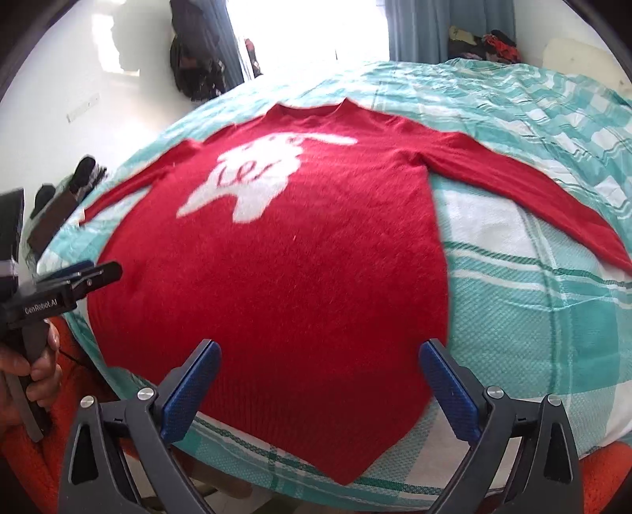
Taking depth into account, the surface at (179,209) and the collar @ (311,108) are 31.2 cm apart.
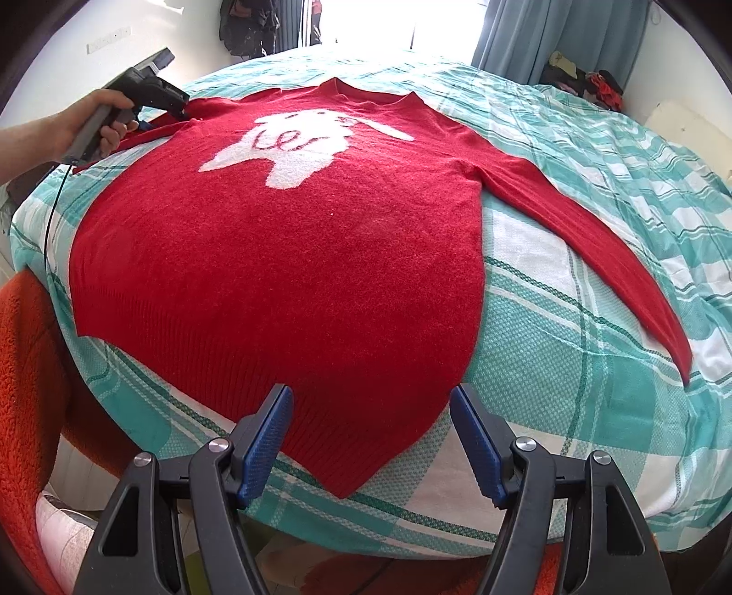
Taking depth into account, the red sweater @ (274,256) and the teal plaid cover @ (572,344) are 18.7 cm apart.
